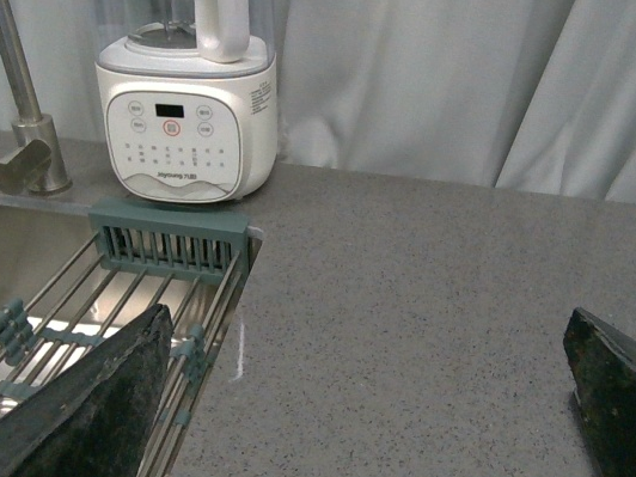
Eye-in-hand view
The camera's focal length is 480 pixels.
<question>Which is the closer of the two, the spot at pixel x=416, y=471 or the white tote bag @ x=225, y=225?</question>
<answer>white tote bag not found</answer>
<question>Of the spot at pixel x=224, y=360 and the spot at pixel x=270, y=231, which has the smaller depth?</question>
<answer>the spot at pixel x=224, y=360</answer>
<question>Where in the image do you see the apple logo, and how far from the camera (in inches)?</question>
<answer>not in this picture</answer>
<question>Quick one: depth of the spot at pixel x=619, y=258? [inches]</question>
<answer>22.3 inches</answer>
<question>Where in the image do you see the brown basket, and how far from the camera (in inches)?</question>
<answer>brown basket not found</answer>
